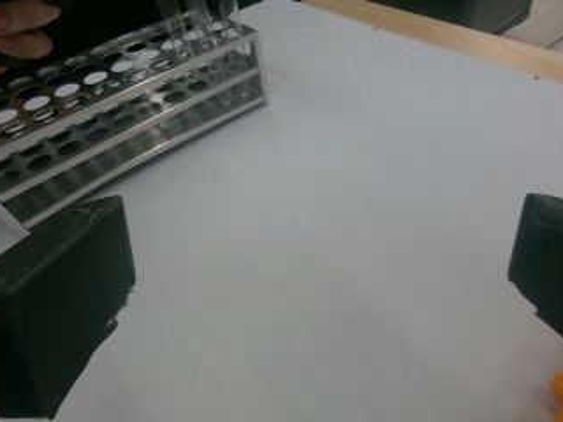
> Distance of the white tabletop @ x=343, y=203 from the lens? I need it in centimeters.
28 cm
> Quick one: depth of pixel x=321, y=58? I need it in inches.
17 in
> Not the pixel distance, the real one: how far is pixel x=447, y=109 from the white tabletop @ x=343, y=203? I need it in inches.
6 in
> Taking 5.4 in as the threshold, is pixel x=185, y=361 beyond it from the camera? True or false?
true
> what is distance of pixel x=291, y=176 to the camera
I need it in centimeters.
31 cm
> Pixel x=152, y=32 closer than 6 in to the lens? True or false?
false
